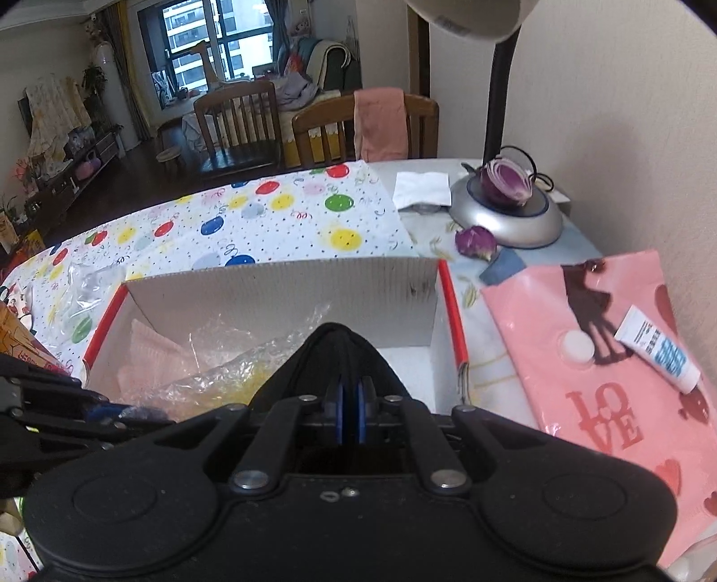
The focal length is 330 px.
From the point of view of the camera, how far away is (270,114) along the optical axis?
1558 mm

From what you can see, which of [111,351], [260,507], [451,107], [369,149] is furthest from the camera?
[369,149]

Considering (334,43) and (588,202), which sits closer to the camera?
(588,202)

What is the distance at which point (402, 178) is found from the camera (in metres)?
0.53

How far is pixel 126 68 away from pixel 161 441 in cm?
523.8

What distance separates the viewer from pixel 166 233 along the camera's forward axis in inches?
19.67

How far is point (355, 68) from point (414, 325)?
6.375ft

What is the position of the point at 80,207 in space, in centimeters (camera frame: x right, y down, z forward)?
(-286.8, -103.3, 255.8)

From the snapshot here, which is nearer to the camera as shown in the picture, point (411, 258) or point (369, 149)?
point (411, 258)

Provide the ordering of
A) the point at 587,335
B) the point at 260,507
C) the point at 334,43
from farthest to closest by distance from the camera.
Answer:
the point at 334,43 → the point at 587,335 → the point at 260,507

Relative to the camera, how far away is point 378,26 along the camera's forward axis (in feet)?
4.64

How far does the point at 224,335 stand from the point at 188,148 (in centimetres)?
350.8

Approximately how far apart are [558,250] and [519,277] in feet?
0.43

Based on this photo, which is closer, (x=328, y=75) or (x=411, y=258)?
(x=411, y=258)

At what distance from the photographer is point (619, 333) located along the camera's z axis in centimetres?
27.9

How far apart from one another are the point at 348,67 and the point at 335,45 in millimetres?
168

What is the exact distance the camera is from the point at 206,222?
50.1 centimetres

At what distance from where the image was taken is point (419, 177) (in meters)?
0.53

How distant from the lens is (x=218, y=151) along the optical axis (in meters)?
1.63

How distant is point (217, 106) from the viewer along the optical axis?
1486 mm

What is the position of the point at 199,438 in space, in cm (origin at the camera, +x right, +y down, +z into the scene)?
(-3.8, 3.4, 7.3)

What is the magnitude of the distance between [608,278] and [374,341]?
0.28 meters

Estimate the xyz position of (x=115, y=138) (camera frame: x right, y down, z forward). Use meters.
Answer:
(-3.123, -2.198, 3.192)
